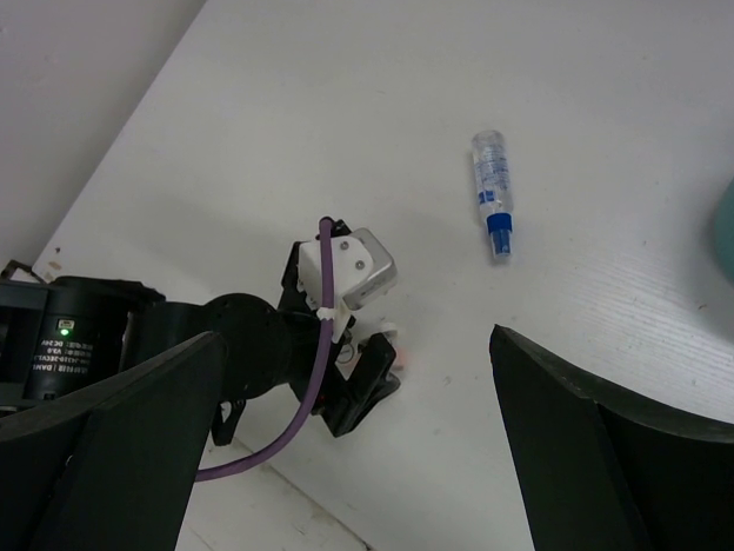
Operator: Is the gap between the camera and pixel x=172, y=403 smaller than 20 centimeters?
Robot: Yes
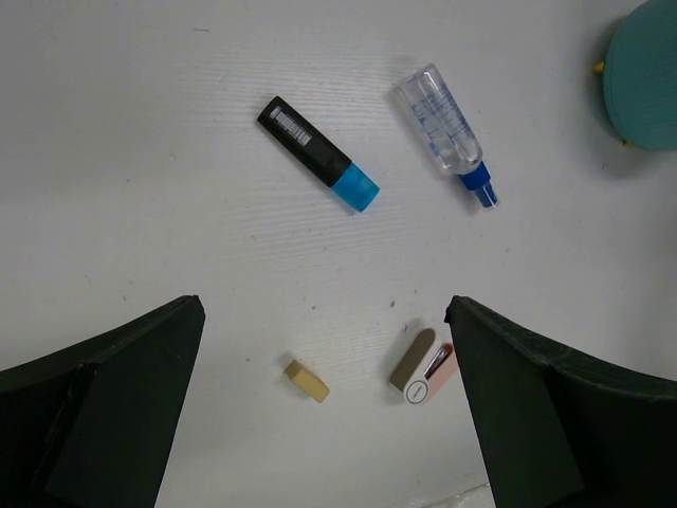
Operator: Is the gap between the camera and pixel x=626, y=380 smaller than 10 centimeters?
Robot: Yes
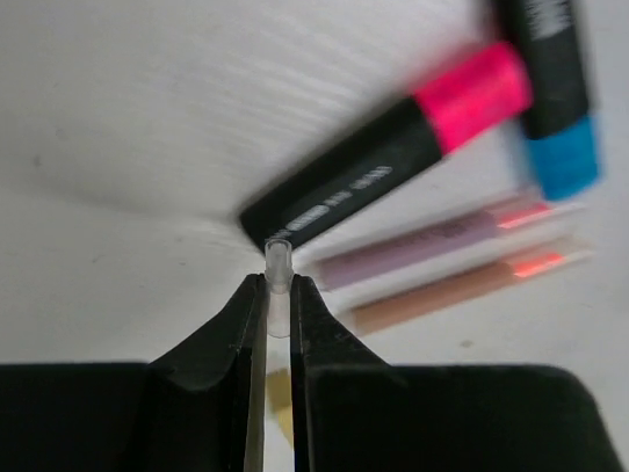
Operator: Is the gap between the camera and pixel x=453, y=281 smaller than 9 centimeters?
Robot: No
